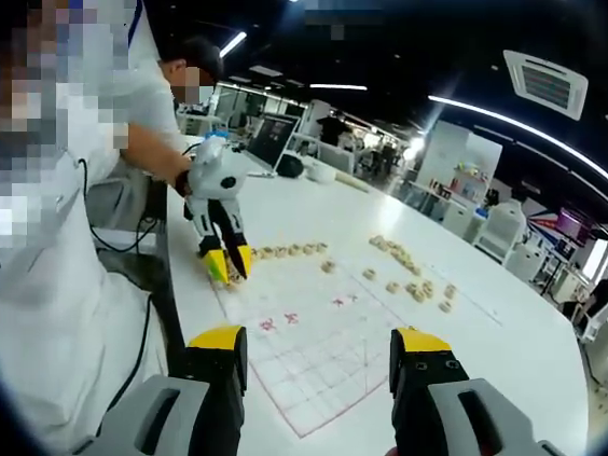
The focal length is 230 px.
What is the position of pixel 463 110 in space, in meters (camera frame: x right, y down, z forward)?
(3.230, -2.438, 3.391)

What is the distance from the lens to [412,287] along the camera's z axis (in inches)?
16.71

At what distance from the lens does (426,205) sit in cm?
355.0

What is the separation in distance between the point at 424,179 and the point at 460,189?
1.055 m

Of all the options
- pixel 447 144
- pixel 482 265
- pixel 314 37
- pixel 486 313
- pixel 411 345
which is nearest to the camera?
pixel 411 345

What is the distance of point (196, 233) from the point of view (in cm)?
40.5

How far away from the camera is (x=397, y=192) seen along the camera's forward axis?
165.66 inches

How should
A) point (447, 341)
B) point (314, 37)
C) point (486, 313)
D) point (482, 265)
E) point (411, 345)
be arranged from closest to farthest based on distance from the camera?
point (411, 345) → point (447, 341) → point (486, 313) → point (482, 265) → point (314, 37)

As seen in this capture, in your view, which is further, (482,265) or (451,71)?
(451,71)

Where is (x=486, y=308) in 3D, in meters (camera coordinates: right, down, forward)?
(0.457, 0.207, 0.413)

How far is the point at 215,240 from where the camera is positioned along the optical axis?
0.971 ft

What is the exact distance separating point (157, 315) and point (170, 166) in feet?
0.819

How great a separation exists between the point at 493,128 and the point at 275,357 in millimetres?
5689

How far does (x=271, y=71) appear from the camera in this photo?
176.09 inches

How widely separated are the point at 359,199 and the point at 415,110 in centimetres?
474.3

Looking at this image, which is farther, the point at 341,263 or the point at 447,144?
the point at 447,144

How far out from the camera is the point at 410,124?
4.487 metres

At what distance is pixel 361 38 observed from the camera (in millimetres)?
2410

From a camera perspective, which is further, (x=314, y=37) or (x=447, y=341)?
(x=314, y=37)

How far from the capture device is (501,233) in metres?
1.818

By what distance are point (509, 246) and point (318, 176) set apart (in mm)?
2305

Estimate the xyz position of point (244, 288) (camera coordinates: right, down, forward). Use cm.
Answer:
(-8.7, 8.7, 31.5)

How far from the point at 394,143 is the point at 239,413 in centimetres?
535.6
